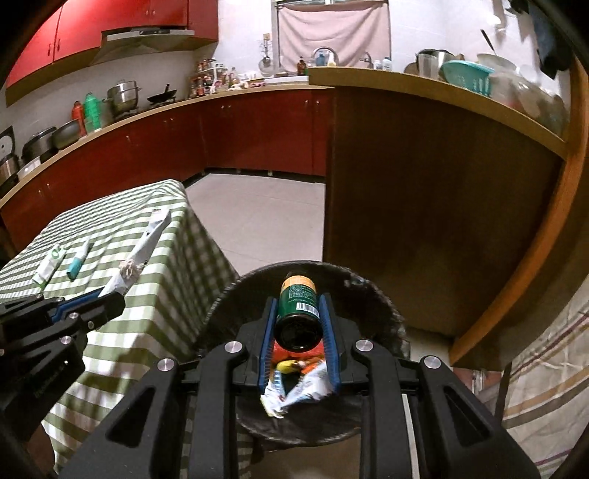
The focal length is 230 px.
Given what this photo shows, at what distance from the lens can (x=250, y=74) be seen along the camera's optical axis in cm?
164.2

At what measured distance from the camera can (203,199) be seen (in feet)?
5.178

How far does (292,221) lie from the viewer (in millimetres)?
1301

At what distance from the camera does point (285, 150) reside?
5.190 ft

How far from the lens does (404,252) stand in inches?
19.90

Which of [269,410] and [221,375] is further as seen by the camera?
[269,410]

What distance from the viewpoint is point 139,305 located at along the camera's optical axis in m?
0.162

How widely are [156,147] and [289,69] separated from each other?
1.375 metres

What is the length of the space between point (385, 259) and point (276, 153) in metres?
1.376

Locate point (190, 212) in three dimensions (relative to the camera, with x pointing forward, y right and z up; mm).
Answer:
(308, -162, 54)

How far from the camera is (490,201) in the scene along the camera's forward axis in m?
0.334

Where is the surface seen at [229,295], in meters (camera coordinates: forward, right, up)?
(0.256, -0.081, -0.056)

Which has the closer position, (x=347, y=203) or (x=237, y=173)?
(x=347, y=203)

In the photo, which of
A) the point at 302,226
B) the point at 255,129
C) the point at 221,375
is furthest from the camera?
the point at 255,129

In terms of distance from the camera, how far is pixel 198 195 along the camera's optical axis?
5.366 ft

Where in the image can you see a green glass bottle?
(297,308)

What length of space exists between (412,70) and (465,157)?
153.9 centimetres

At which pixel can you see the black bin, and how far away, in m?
[383, 306], 0.239 m

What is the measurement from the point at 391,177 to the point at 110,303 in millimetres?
467
